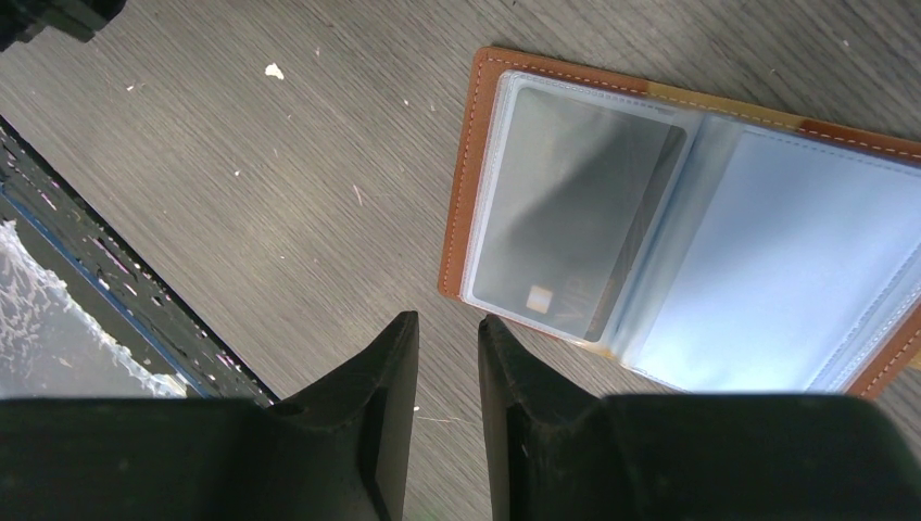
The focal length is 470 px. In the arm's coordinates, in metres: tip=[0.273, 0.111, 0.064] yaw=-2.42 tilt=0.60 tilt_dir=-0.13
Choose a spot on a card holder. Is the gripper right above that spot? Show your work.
Card holder: at (689, 238)
Going straight down, the gripper lands at: (493, 268)
Error right in the image ~ 0.066 m
Error up in the image ~ 0.024 m
Image right, in the arm's axes = (cos(yaw), sin(yaw)) = (cos(-2.42), sin(-2.42)) = (-0.751, -0.661)
Image up, in the arm's axes = (-sin(yaw), cos(yaw)) = (0.661, -0.751)
Move = error right * image right + error up * image up = 0.066 * (-0.751, -0.661) + 0.024 * (0.661, -0.751) = (-0.034, -0.062) m
New position = tip + move = (0.273, 0.111) + (-0.034, -0.062) = (0.239, 0.049) m
Length of the move = sqrt((-0.034)**2 + (-0.062)**2) = 0.071 m
Lined up (within 0.02 m)? 0.071 >= 0.02, so no
